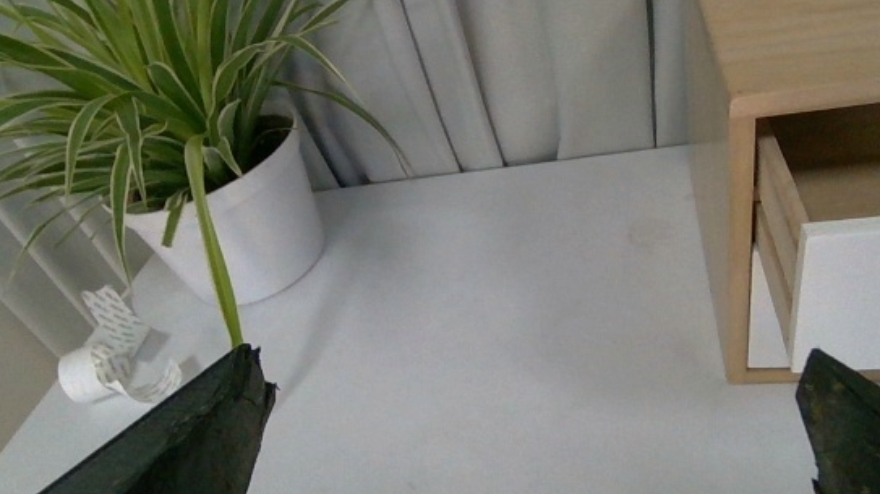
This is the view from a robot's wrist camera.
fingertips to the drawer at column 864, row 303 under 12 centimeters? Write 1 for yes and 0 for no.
0
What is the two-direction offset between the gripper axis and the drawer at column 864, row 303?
14.8 centimeters right; 7.8 centimeters down
